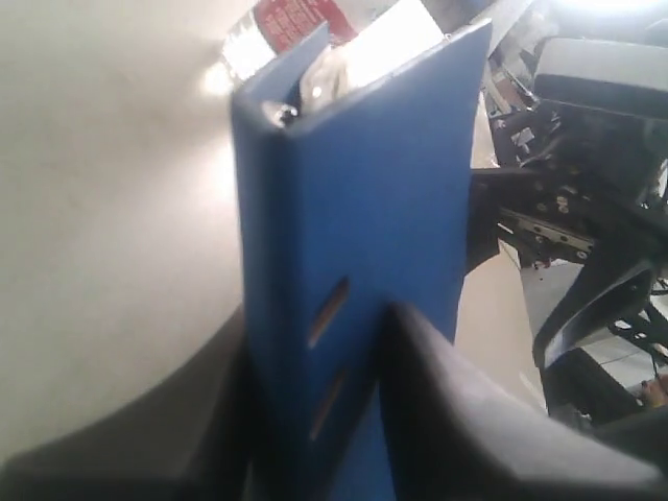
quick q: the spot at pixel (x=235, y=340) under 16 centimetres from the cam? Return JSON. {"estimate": true}
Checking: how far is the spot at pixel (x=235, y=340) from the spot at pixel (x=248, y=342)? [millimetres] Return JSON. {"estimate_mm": 3}
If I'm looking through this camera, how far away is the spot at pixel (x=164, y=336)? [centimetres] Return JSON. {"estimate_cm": 20.7}
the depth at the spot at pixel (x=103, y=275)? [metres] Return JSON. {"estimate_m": 0.200}
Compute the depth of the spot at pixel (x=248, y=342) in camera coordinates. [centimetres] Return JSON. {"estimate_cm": 9.3}
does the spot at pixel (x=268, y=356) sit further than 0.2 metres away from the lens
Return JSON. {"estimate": false}
